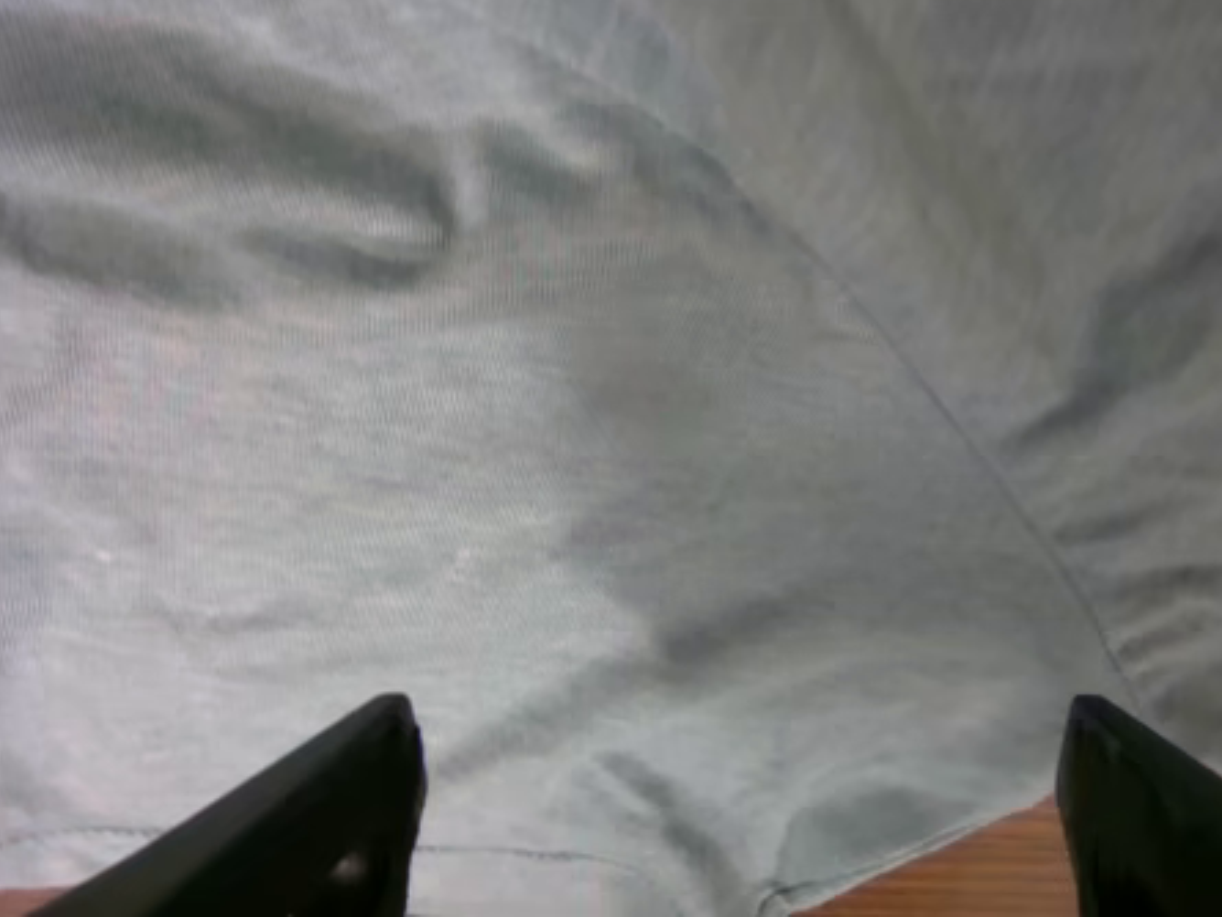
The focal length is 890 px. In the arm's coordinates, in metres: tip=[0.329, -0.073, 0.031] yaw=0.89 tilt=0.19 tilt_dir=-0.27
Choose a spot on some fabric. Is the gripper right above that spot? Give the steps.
Fabric: at (742, 352)
Where the gripper would land: (720, 482)
Error right in the picture: about 0.004 m
Error up in the picture: about 0.022 m
Picture right, in the arm's axes = (cos(yaw), sin(yaw)) = (cos(0.89), sin(0.89)) = (0.629, 0.777)
Picture up, in the arm's axes = (-sin(yaw), cos(yaw)) = (-0.777, 0.629)
Move = error right * picture right + error up * picture up = 0.004 * (0.629, 0.777) + 0.022 * (-0.777, 0.629) = (-0.015, 0.017) m
Goal = tip + move = (0.329, -0.073) + (-0.015, 0.017) = (0.314, -0.056) m
Distance to move = sqrt((-0.015)^2 + 0.017^2) = 0.023 m
Lined up (within 0.02 m)? 0.023 >= 0.02, so no
